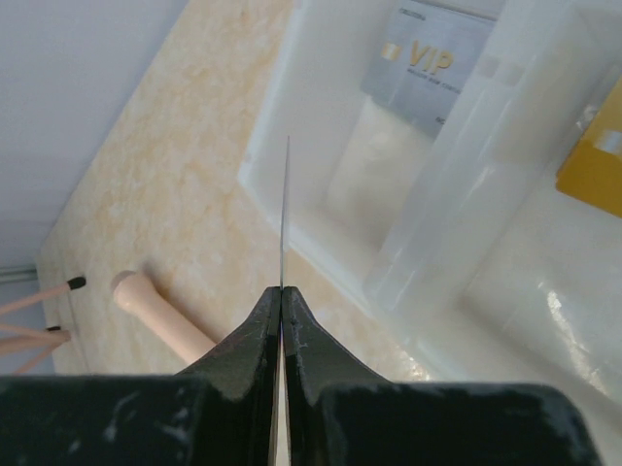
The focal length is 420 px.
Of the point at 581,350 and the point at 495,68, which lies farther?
the point at 581,350

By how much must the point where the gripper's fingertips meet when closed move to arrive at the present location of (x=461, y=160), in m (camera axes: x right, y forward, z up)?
(0.069, 0.018, 0.050)

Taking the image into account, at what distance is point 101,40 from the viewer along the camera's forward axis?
1.463 ft

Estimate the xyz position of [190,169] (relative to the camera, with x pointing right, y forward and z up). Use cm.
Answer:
(-13.0, 44.5, 6.8)

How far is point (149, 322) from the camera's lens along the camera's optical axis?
45.3cm

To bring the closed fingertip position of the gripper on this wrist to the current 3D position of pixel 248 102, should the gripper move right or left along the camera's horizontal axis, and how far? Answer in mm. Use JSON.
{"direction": "left", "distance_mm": 46}

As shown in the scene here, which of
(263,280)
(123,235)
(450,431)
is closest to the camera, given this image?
(450,431)

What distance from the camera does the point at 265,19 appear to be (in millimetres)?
351

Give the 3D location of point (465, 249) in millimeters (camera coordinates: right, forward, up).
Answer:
(74, 204, -8)

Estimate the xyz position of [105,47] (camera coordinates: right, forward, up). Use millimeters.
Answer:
(-228, 455, 207)

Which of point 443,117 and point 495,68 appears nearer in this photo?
point 495,68

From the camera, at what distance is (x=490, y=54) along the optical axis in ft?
0.512

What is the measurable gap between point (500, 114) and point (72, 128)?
58.0cm

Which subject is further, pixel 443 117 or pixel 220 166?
pixel 220 166

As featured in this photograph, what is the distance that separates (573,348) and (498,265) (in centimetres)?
5.3

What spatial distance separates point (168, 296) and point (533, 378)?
39.9 cm

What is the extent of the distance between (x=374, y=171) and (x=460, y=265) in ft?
0.317

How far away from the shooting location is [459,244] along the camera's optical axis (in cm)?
19.6

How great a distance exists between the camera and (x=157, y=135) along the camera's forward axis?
0.490 meters

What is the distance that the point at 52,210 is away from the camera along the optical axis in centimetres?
75.3

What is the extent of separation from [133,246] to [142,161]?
0.115 m

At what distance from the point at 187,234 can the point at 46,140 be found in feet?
0.951

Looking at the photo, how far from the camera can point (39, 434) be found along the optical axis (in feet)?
0.097

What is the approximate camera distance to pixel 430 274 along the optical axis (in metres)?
0.193

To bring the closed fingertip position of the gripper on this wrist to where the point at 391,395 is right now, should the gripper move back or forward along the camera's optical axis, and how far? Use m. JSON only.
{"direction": "back", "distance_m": 0.116}

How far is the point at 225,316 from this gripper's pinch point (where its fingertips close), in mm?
283

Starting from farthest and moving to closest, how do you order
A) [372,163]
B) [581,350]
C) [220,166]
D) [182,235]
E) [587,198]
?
[182,235], [220,166], [372,163], [581,350], [587,198]
